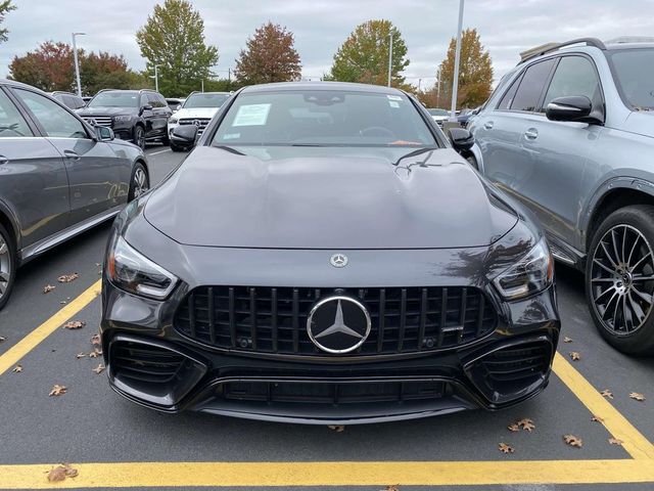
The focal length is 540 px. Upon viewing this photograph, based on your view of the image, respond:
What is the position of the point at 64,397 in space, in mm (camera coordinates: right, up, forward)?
(-1342, -777, 2789)

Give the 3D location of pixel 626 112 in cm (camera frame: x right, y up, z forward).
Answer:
(192, 85, 349)

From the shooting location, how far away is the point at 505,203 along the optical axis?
8.91 feet

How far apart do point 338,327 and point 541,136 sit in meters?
3.12

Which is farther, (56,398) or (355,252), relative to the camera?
(56,398)

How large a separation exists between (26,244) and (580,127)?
13.8 ft

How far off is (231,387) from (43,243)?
3.02m

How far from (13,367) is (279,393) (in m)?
1.84

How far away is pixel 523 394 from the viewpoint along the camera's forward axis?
2303 millimetres

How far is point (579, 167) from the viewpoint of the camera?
12.4 feet

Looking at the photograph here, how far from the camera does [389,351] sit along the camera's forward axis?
212 centimetres

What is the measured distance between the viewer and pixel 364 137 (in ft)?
11.7

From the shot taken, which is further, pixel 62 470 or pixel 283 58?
pixel 283 58

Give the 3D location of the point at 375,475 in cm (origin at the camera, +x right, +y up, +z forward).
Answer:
(20, -95, 225)

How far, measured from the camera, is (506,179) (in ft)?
16.4

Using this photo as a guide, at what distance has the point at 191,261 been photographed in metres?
2.14

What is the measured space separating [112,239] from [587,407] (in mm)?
2460

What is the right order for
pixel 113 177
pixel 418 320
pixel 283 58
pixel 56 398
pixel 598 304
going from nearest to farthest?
1. pixel 418 320
2. pixel 56 398
3. pixel 598 304
4. pixel 113 177
5. pixel 283 58

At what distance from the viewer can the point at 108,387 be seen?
2869 millimetres

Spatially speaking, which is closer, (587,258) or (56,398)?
(56,398)

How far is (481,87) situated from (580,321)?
5204 cm

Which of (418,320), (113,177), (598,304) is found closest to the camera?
(418,320)

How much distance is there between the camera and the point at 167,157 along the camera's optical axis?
44.4 ft
